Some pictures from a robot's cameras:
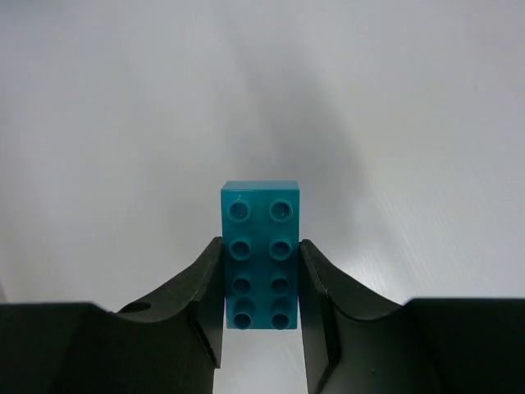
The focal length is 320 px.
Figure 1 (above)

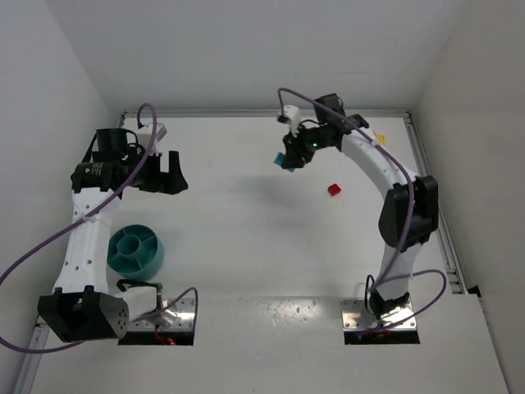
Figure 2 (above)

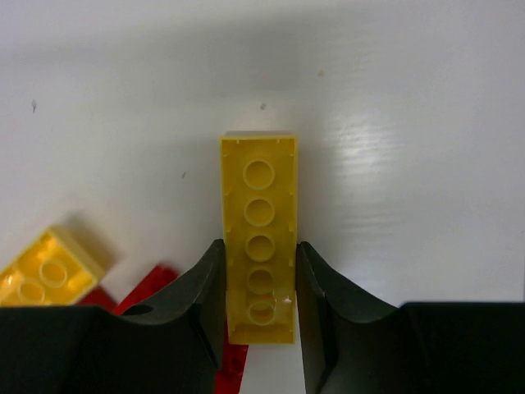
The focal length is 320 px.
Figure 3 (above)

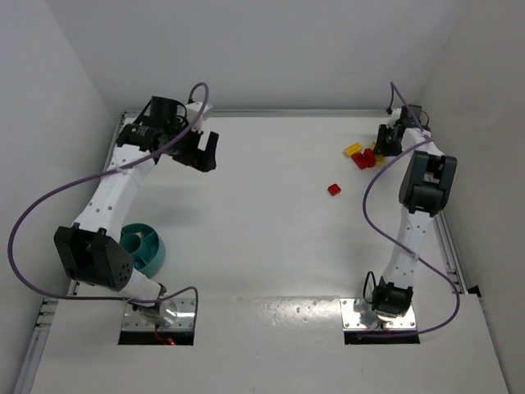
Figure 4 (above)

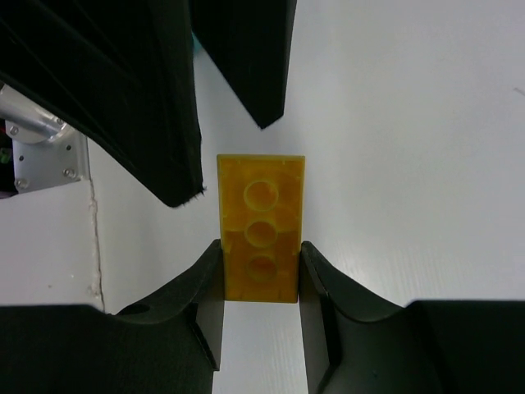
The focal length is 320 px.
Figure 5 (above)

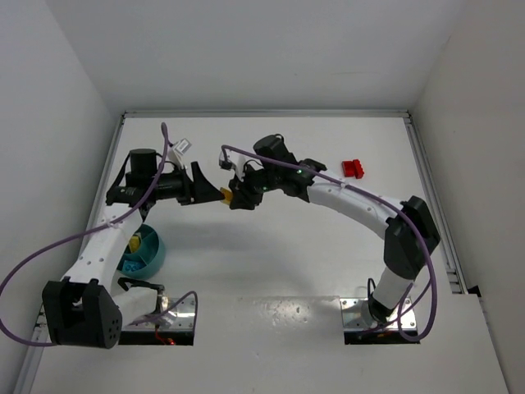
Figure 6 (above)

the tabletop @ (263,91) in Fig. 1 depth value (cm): 32
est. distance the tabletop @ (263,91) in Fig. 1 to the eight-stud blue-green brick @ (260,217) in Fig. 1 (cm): 23
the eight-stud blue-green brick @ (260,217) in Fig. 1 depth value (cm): 13
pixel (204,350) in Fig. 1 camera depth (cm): 9
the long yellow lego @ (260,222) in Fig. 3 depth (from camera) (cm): 13
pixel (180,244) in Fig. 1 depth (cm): 34
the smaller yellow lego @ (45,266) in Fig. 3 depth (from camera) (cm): 14
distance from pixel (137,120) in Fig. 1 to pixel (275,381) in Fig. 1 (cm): 31
